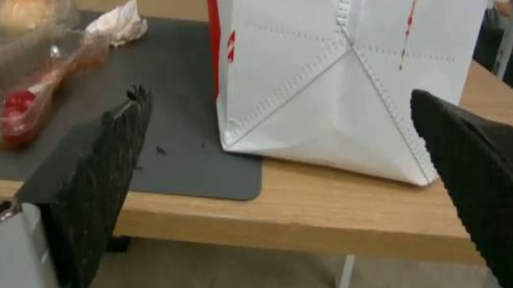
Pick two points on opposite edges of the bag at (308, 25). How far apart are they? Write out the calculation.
True span ≈ 22.6 cm
Opposite edges: (211, 25), (479, 25)
Apparent span = 479 − 211 = 268 px
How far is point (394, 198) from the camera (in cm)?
28.5
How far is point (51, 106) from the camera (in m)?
0.352
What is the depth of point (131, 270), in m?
1.085
